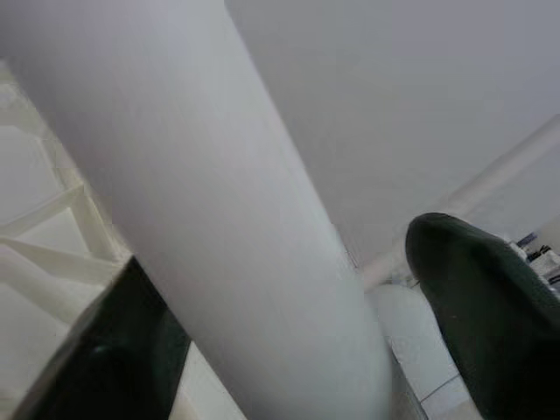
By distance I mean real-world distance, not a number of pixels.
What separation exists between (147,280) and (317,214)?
0.03 metres

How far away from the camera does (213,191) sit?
0.181 feet

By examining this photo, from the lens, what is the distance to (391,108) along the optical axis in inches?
22.74

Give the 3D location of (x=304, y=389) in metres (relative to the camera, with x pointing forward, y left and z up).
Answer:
(0.062, -0.003, -0.031)

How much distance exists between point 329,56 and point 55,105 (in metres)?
0.53

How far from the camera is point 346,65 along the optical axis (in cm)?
53.9

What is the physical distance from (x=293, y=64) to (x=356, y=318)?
21.05 inches

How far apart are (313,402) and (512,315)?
38 millimetres

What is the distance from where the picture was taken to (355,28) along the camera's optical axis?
508mm

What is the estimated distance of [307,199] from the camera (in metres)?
0.06

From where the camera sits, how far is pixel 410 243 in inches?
3.91

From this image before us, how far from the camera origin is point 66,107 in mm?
61

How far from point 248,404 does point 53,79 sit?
0.07m

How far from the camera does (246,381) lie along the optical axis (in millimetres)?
64

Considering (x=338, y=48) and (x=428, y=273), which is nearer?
(x=428, y=273)

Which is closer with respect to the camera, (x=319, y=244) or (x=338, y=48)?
(x=319, y=244)

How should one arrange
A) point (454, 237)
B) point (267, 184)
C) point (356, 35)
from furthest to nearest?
point (356, 35) > point (454, 237) > point (267, 184)

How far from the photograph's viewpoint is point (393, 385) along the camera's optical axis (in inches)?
2.77

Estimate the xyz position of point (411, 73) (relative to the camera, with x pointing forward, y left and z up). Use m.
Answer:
(0.547, -0.195, 0.215)

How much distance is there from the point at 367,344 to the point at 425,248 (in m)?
0.04

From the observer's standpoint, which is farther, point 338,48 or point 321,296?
point 338,48

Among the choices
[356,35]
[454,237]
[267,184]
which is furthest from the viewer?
[356,35]

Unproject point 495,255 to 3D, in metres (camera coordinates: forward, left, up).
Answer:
(0.069, -0.041, -0.008)
